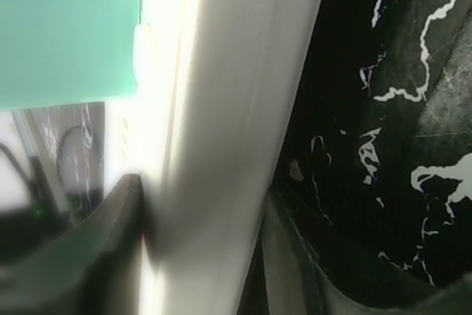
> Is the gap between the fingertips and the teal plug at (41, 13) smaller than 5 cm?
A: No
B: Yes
A
